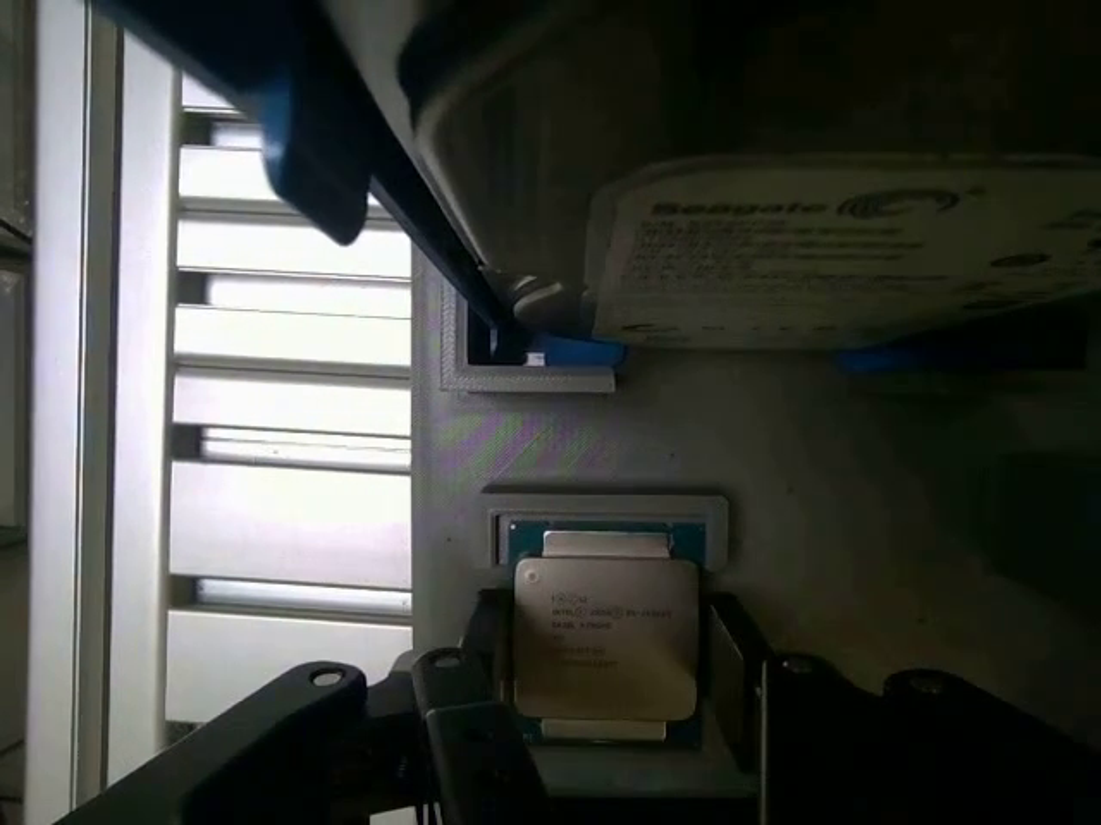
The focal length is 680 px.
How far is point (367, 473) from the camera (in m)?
0.174
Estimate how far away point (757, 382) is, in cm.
16.3
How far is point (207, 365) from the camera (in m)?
0.175
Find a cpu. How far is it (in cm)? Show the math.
Position in the image: (608, 636)
Endpoints: (605, 531), (605, 739)
Span in pixels = 739 − 531 = 208 px
True span ≈ 4.6 cm
Distance from the camera = focal length × true span / span in pixels = 680 × 4.6 / 208 = 15.0 cm
